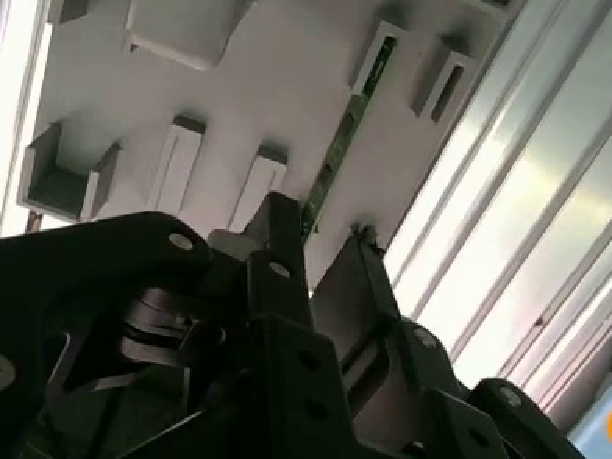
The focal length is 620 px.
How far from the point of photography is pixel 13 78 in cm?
32.8

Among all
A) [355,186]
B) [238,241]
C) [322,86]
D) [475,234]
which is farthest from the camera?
[475,234]

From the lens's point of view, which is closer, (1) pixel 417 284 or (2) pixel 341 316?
(2) pixel 341 316

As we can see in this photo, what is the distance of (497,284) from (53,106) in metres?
0.279

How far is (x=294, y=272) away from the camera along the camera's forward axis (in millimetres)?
119

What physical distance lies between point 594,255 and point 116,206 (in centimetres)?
28.5

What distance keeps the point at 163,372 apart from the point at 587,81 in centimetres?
30.4

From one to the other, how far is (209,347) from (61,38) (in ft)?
0.845

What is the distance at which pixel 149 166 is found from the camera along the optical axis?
341 mm

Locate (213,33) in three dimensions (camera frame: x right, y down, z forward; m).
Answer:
(-0.027, -0.056, 0.181)

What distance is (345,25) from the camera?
0.313m

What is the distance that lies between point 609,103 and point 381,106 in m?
0.122

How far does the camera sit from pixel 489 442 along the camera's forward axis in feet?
0.298

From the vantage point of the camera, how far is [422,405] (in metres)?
0.098

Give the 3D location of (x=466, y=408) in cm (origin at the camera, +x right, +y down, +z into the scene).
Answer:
(2.5, 2.8, 9.7)

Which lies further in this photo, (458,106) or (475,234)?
(475,234)

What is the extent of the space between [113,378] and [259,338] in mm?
28

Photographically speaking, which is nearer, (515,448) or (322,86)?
(515,448)

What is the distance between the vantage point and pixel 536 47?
1.073 feet

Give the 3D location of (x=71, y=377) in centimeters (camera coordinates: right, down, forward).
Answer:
(-3.7, 2.3, 9.4)

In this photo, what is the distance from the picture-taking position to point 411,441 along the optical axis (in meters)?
0.096

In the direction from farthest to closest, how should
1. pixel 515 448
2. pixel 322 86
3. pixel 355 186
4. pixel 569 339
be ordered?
pixel 569 339, pixel 355 186, pixel 322 86, pixel 515 448

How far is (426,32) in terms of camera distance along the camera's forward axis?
1.034 feet
